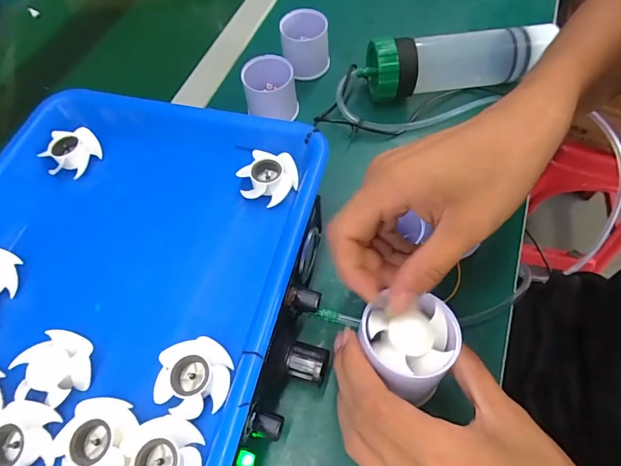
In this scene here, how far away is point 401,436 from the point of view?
0.596ft

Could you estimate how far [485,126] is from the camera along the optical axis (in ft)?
0.674

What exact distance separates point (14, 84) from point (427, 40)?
1.880ft

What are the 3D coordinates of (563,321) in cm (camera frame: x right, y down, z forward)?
(25.0, 8.8, 39.1)

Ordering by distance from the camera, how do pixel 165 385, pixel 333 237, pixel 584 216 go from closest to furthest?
pixel 333 237, pixel 165 385, pixel 584 216

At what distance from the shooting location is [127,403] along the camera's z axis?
0.235m

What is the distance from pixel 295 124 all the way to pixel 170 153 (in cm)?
10.7

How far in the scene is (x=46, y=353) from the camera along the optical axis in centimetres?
24.2

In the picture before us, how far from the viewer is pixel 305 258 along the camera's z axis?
0.310m

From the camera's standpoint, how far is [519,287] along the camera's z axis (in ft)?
1.076

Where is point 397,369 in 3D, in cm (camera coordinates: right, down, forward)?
(4.4, 6.9, 20.0)

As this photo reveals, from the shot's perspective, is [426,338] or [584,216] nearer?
[426,338]

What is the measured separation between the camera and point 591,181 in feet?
2.454

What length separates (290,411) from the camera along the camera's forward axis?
29.3 centimetres

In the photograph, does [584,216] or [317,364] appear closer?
[317,364]

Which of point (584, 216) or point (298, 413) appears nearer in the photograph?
point (298, 413)

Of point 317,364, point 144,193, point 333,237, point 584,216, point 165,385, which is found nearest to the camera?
point 333,237

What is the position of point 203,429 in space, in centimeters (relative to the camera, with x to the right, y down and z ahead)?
(-6.2, 11.3, 22.8)

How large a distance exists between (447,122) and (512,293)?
0.193 m

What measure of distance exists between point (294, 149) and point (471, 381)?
199 millimetres

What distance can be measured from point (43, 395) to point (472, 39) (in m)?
0.470

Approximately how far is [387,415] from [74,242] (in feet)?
0.853

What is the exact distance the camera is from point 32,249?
296 millimetres
